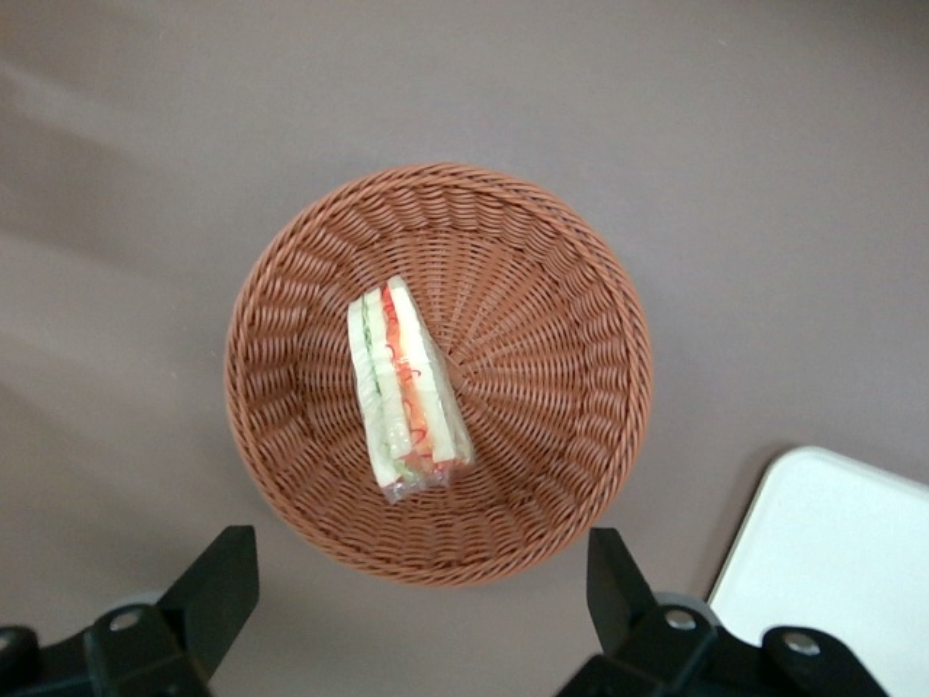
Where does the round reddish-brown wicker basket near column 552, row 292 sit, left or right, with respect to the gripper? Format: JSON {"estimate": "right"}
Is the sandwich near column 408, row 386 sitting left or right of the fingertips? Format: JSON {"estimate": "left"}
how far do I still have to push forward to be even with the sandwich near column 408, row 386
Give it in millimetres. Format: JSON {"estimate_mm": 180}
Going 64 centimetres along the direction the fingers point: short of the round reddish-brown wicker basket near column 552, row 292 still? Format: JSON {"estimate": false}
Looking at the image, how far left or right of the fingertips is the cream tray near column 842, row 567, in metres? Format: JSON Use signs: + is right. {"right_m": 0.315}
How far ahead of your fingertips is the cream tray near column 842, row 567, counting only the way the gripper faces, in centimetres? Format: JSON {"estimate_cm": 26.2}
